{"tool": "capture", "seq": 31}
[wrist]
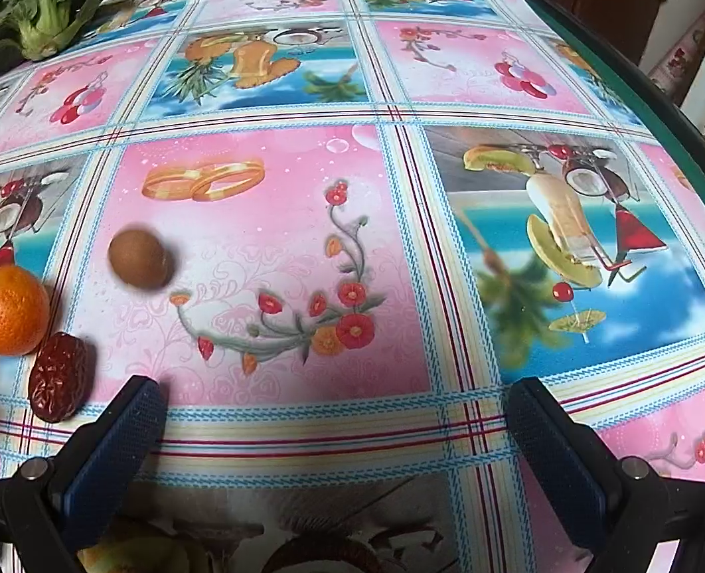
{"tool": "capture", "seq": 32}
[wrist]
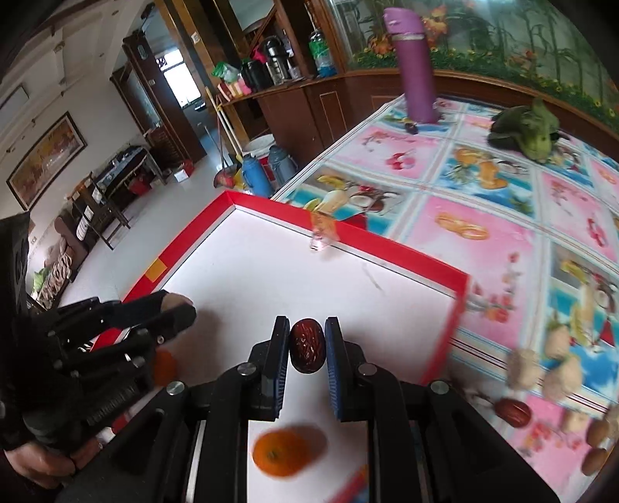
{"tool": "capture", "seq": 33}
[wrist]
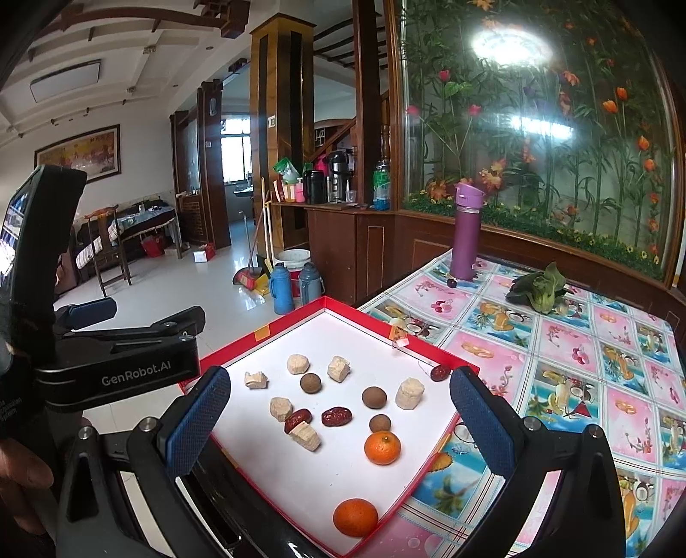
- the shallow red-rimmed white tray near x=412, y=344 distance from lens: 337 mm
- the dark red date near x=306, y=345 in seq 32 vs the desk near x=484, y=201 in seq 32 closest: the dark red date
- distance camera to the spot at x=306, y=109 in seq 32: 1183 mm
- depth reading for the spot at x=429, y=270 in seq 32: 149 mm
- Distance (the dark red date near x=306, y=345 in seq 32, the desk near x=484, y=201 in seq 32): 227 mm
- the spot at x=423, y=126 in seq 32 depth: 327 mm
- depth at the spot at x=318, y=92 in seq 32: 1097 mm
